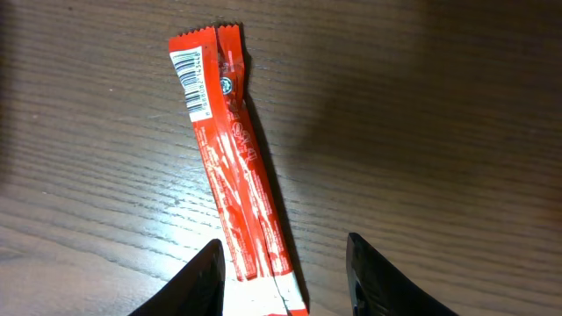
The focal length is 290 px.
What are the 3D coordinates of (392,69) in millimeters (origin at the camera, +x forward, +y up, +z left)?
(131, 40, -53)

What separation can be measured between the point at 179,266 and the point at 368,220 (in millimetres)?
104

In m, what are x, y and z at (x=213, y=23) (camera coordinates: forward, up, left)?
(0.132, 0.062, 0.030)

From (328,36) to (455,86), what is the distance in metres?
0.063

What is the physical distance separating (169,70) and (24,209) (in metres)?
0.114

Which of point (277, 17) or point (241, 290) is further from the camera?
point (241, 290)

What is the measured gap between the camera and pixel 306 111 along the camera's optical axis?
137 mm

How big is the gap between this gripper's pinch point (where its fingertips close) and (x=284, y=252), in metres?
0.048

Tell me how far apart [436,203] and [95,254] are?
7.25 inches

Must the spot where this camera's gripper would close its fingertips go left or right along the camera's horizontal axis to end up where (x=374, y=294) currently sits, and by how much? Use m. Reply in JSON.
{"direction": "right", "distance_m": 0.021}

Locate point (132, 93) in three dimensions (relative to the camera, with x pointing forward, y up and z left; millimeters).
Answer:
(140, 31, 72)

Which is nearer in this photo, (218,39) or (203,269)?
(203,269)

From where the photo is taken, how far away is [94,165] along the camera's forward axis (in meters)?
0.148

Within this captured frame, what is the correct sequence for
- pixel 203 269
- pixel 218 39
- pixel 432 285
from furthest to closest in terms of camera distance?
pixel 432 285 → pixel 218 39 → pixel 203 269

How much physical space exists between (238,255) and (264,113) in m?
0.072

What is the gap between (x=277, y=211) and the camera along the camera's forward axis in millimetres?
146

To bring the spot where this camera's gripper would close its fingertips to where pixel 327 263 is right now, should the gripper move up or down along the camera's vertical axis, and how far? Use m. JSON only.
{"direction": "down", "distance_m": 0.021}

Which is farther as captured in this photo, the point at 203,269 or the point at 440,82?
the point at 440,82

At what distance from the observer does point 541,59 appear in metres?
0.126

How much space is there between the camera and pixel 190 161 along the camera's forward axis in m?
0.145

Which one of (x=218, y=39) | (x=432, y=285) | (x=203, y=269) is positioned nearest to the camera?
(x=203, y=269)

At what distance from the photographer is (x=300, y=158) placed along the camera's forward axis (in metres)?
0.141

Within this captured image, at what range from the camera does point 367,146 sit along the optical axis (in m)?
0.138

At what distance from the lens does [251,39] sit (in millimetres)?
133

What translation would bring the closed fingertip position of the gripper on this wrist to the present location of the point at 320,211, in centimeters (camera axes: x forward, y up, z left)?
(5.0, 0.7, -2.2)

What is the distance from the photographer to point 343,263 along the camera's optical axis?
0.256 ft

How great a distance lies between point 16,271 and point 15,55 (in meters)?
0.120
